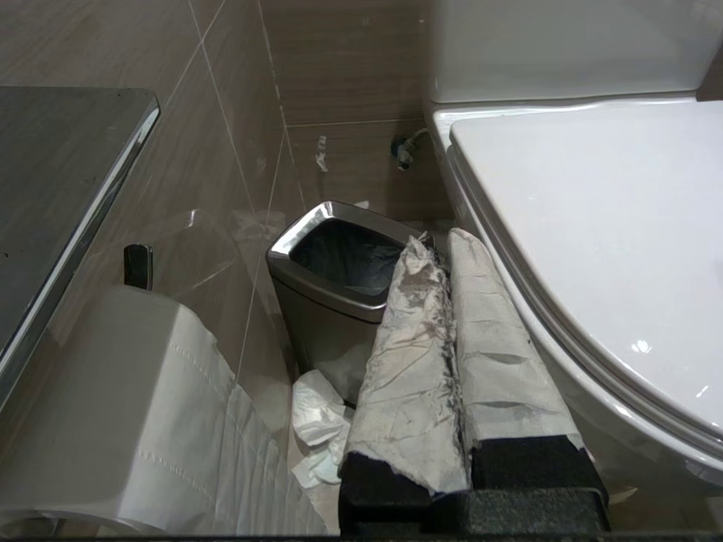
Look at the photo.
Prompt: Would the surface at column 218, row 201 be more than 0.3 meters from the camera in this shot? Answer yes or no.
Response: yes

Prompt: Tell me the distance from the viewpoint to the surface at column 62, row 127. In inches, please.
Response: 7.6 inches

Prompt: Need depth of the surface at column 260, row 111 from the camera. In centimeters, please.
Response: 86.4 centimeters

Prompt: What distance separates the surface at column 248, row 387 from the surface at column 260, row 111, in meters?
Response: 0.488 meters

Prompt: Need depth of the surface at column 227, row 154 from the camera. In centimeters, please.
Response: 62.8 centimeters

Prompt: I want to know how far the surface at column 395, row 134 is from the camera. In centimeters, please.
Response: 106.6 centimeters

